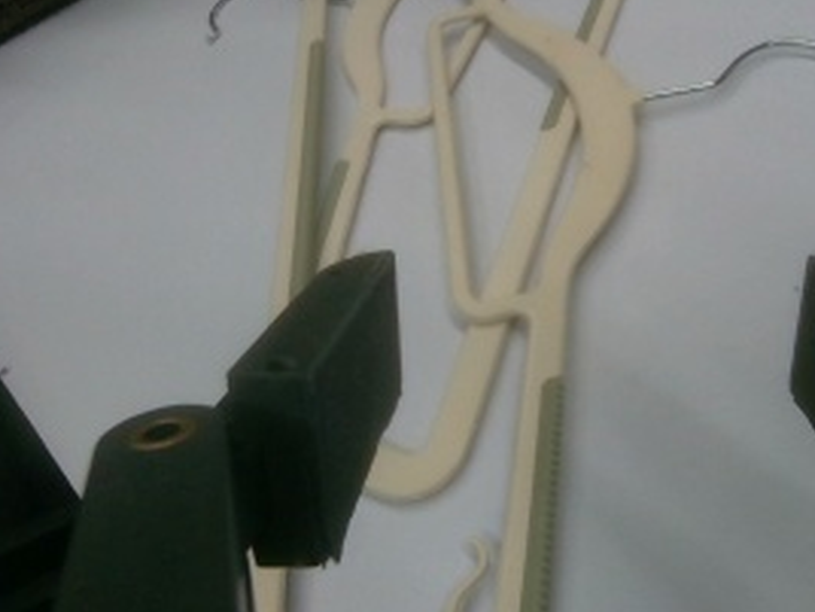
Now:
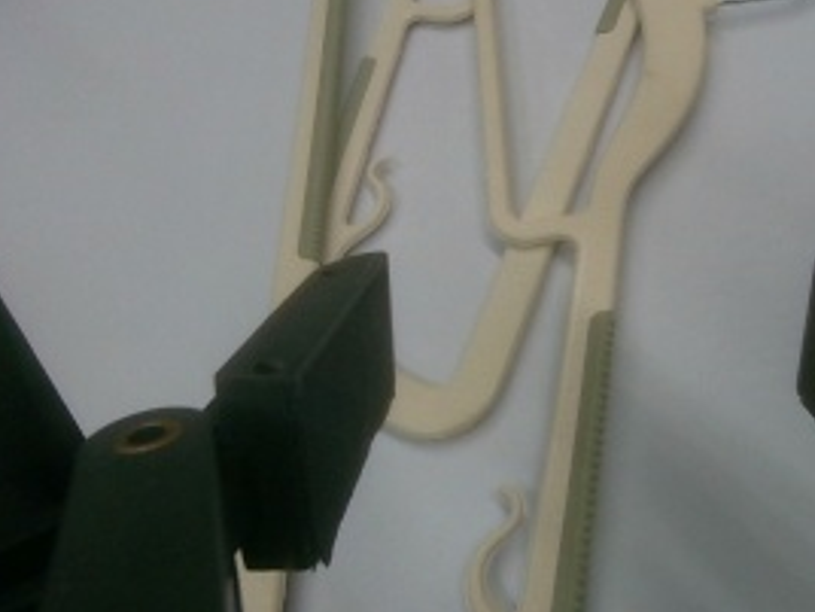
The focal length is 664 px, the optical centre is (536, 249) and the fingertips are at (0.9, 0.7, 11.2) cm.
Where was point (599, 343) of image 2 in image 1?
[551, 405]
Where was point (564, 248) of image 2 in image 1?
[518, 323]
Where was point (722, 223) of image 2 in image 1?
[656, 293]
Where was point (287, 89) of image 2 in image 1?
[270, 192]
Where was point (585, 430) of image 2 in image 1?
[541, 483]
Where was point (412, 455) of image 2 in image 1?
[391, 515]
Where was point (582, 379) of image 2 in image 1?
[537, 438]
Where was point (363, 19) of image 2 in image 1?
[336, 127]
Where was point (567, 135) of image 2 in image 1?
[518, 222]
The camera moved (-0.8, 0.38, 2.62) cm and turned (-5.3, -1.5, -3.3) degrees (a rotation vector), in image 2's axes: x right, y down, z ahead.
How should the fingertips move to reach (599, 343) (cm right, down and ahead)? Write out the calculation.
Same point in image 1: (551, 405)
Lens distortion: small
Without the rotation = (551, 405) rotated by (5.3, 1.5, 3.3) degrees = (561, 343)
Shift in x = 561 - 599 = -38 px
Pixels from centre = 561 - 536 = 25 px
Depth = (focal length * move right - pixels from centre * move ahead) / shift = (664 * (-0.8) - 25 * 2.62) / (-38) = (-531.2 - 65.5) / (-38) = -596.7 / (-38) = 15.7 cm
Right of the camera = (x - centre x) * depth / focal length = (599 - 536) * 15.7 / 664 = 1.5 cm
Down from the camera = (y - centre y) * depth / focal length = (343 - 249) * 15.7 / 664 = 2.2 cm
Offset = (right, down, depth) - fingertips = (1.5, 2.2, 15.7) - (0.9, 0.7, 11.2) = (0.6, 1.5, 4.5) cm
Is that point where the fingertips would close? no
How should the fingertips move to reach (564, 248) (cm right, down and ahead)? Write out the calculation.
Same point in image 1: (518, 323)
Lens distortion: small
Without the rotation = (518, 323) rotated by (5.3, 1.5, 3.3) degrees = (533, 261)
Shift in x = 533 - 564 = -31 px
Pixels from centre = 533 - 536 = -3 px
Depth = (focal length * move right - pixels from centre * move ahead) / shift = (664 * (-0.8) - (-3) * 2.62) / (-31) = (-531.2 - (-7.86)) / (-31) = -523.34 / (-31) = 16.9 cm
Right of the camera = (x - centre x) * depth / focal length = (564 - 536) * 16.9 / 664 = 0.7 cm
Down from the camera = (y - centre y) * depth / focal length = (248 - 249) * 16.9 / 664 = 0.0 cm
Offset = (right, down, depth) - fingertips = (0.7, 0.0, 16.9) - (0.9, 0.7, 11.2) = (-0.2, -0.7, 5.7) cm
Is that point where the fingertips would close? no
